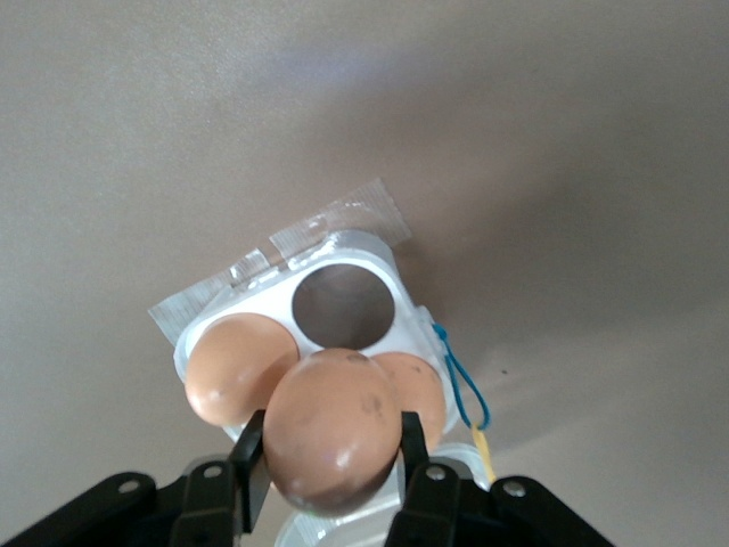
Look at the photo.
How far is point (156, 49) away from the egg at (332, 427)? Answer in a sentence. They're about 0.16 m apart.
I'm trying to tell which is farther from the camera, point (229, 180) or point (668, 397). Answer in a sentence. The farther one is point (668, 397).
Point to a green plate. I can't tell, because I don't see any green plate.
